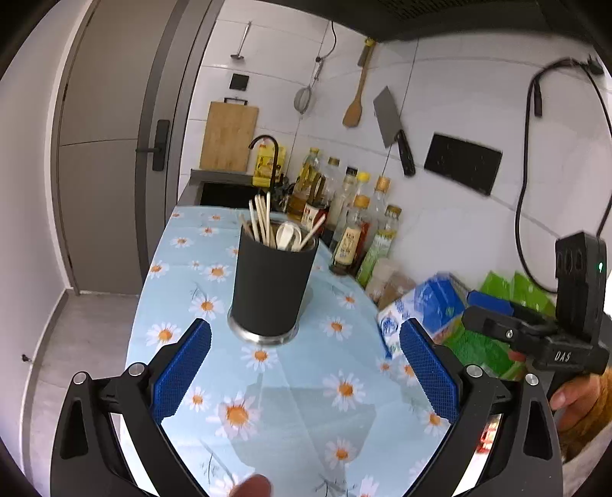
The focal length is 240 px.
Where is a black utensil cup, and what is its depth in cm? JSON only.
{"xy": [271, 280], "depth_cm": 29.2}
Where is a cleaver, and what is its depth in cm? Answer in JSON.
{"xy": [385, 109], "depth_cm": 53.6}
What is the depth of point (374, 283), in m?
0.502
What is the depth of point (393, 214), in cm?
48.5
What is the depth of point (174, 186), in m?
1.113
